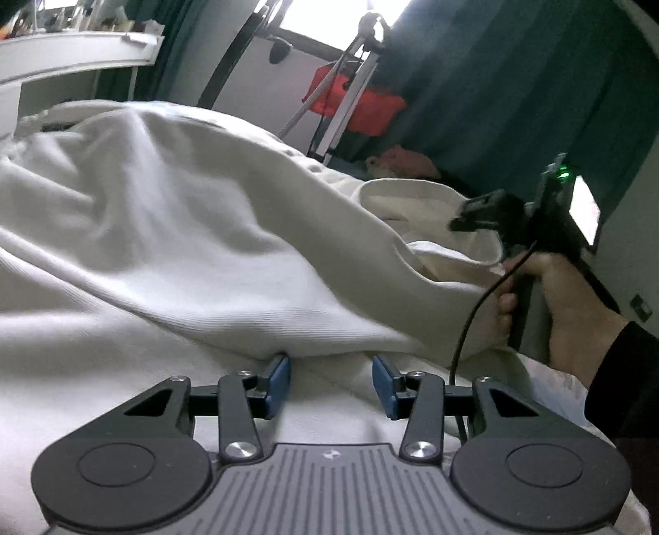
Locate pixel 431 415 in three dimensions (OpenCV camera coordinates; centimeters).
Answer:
(2.6, 3.5, 7.6)

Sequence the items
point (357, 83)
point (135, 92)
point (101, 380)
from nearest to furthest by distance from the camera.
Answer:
point (101, 380), point (357, 83), point (135, 92)

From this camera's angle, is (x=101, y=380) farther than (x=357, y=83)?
No

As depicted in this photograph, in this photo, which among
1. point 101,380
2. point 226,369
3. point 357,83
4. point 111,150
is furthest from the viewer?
point 357,83

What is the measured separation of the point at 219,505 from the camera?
42 mm

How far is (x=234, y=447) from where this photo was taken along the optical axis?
61 millimetres

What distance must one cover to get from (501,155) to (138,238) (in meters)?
1.67

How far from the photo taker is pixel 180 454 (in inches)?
2.09

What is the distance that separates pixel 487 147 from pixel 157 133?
156.6cm

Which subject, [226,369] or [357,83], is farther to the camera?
[357,83]

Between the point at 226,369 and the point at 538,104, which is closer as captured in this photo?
the point at 226,369

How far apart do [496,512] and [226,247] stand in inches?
8.30

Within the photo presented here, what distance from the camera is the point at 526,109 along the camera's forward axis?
1175mm

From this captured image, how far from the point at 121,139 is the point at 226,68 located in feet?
2.15

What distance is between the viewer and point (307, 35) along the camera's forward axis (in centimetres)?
120.8

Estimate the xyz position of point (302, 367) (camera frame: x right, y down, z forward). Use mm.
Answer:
(-18, 48, 177)

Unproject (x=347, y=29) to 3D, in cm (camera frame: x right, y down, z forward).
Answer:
(6.9, -131.3, 117.2)

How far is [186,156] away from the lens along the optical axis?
23.0cm

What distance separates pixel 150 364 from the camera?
13.7cm

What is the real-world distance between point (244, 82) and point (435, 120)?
97.7 centimetres

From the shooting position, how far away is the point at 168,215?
0.660ft

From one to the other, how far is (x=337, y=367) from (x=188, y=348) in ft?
0.28

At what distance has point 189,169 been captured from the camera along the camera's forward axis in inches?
8.96
